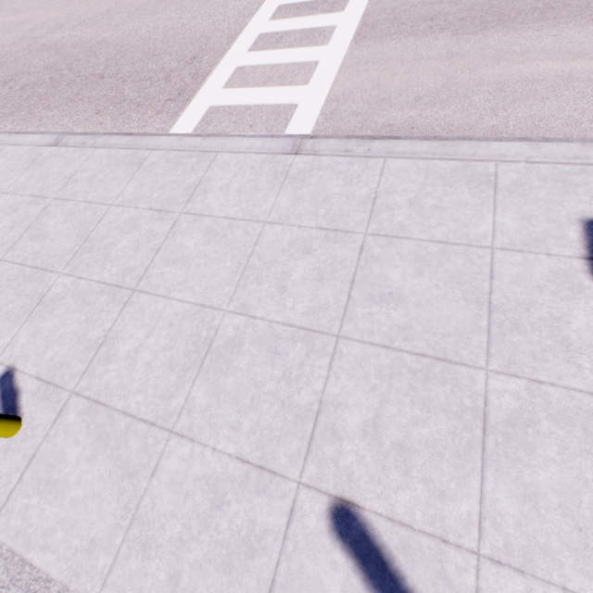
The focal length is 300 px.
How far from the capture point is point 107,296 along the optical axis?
12.0ft

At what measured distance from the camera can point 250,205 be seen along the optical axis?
3.91 meters

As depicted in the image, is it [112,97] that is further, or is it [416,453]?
[112,97]

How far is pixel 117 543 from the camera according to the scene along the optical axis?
93.7 inches

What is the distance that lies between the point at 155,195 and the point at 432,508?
4866mm

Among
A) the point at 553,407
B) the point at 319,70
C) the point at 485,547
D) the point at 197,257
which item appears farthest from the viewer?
the point at 319,70

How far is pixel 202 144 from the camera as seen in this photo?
4.76 metres

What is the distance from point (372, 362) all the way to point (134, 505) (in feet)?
7.69

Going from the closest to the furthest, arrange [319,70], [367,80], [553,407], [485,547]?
[485,547], [553,407], [367,80], [319,70]

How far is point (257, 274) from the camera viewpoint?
3357 mm

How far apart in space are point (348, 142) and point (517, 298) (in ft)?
9.39

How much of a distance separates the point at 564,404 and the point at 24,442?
482 centimetres

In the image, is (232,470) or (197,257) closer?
(232,470)

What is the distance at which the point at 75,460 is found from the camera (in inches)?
109

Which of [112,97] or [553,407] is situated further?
[112,97]

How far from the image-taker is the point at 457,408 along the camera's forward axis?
7.72 ft

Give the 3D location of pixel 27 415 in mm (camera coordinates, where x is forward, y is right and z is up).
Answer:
(3090, -2805, -1241)

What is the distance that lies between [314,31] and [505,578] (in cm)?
887

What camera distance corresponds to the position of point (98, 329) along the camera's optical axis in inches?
135

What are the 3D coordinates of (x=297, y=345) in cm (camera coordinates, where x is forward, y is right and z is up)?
(287, 1, -47)

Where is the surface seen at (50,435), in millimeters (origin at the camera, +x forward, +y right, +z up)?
(2936, -2436, -1371)

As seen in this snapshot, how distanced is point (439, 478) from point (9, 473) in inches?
152

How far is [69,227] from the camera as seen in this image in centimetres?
446
